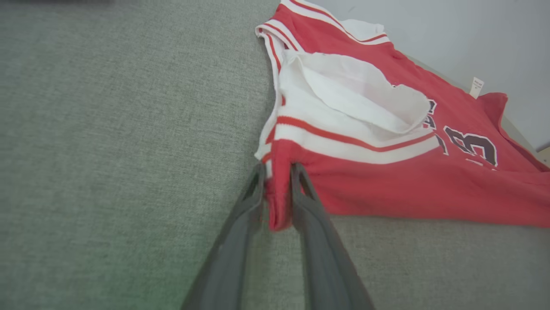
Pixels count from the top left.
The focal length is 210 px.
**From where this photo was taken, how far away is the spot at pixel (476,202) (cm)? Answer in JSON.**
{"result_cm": 17.7}

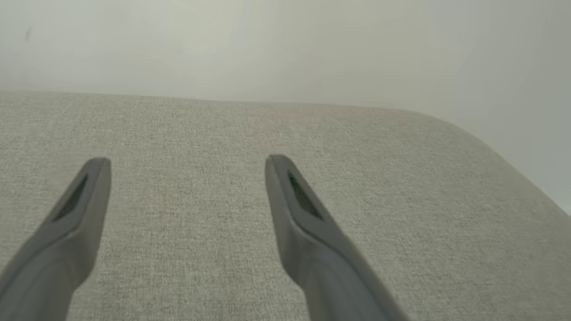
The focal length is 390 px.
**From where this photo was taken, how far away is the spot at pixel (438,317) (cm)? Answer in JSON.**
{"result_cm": 20.8}

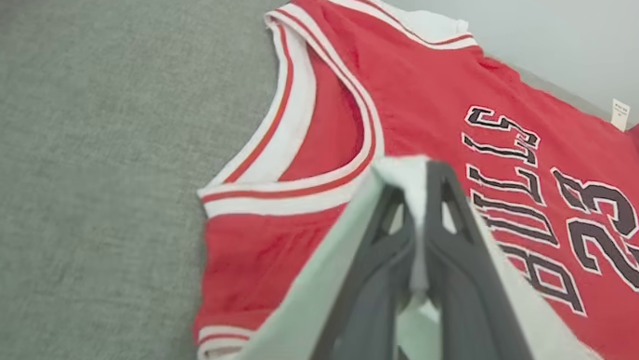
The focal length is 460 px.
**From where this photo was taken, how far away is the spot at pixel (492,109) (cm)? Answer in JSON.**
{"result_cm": 32.5}

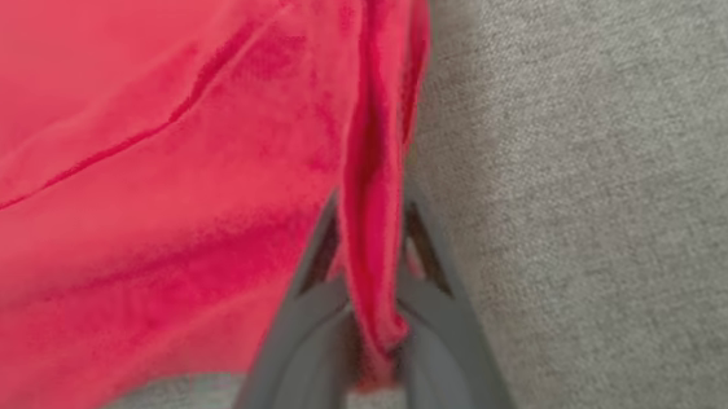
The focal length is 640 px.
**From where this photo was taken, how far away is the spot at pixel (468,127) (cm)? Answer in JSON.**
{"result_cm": 13.5}

